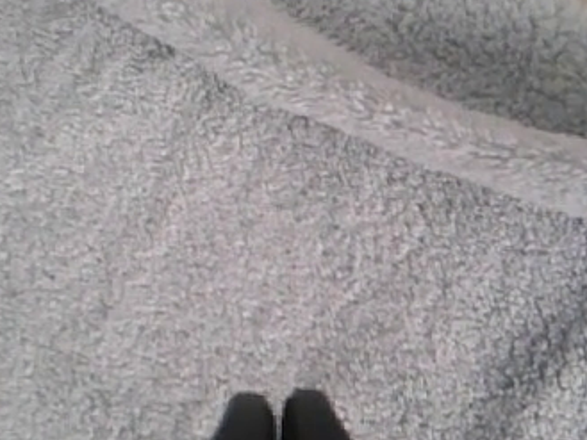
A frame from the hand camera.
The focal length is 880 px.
- Guess how far pixel <482, 237> is from the lens. Roughly is fine.
- 17cm
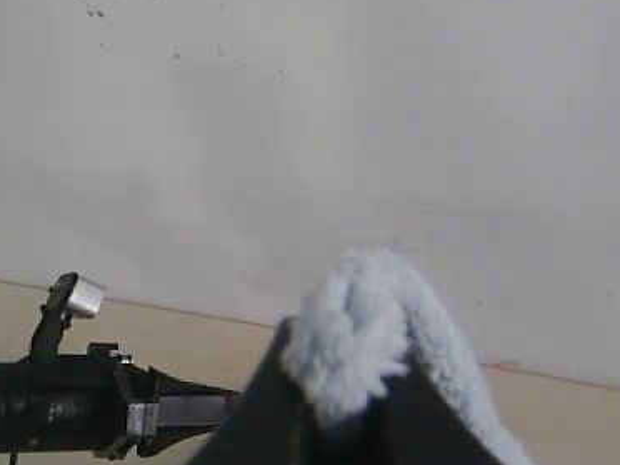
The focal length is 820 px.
- Guess how far pixel <114, 104> is from the lens. Roughly is fine.
- 68cm
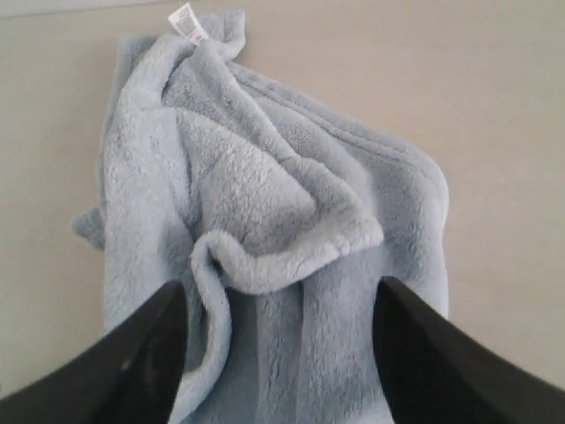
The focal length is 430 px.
- Guess how far pixel <158, 307> is from the lens. Roughly is fine.
- 10cm
